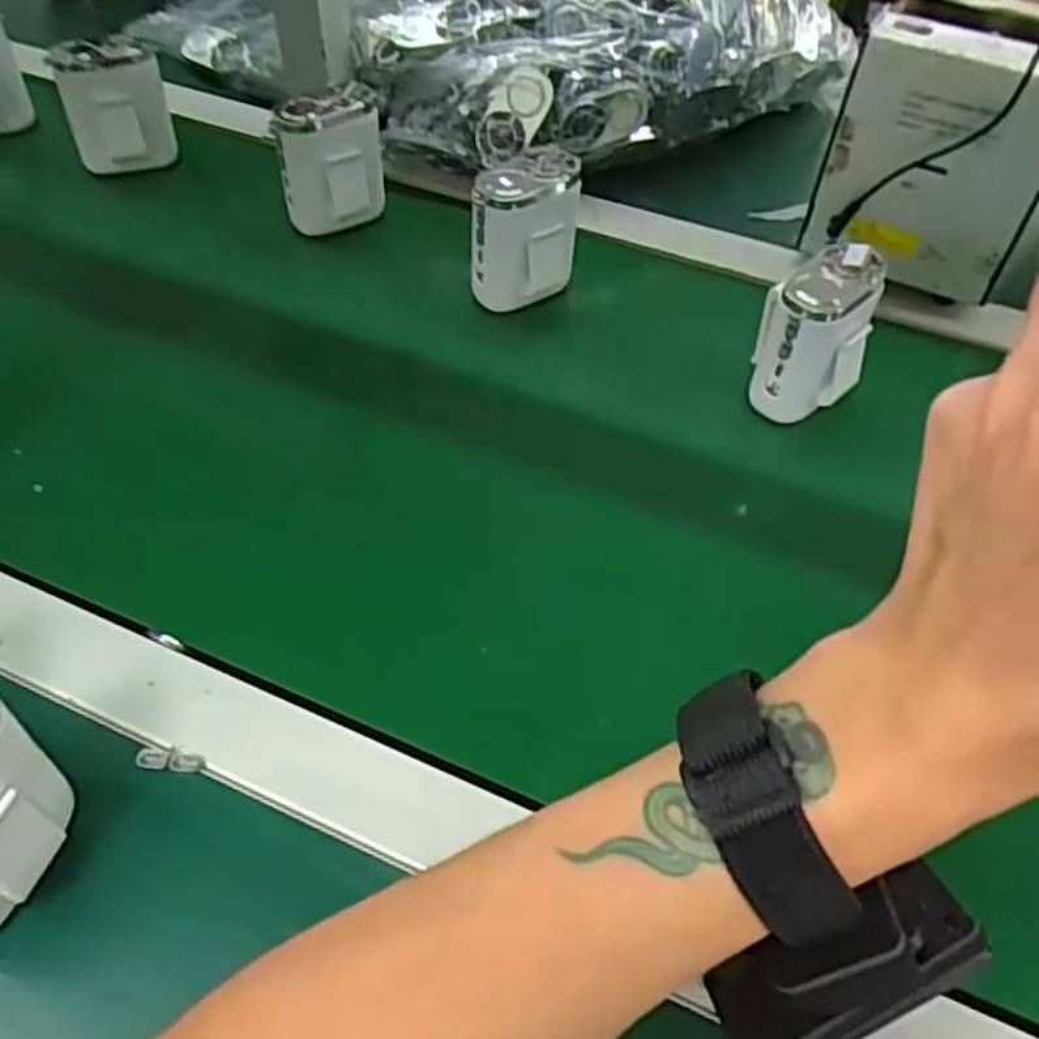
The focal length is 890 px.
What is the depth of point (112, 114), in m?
0.619
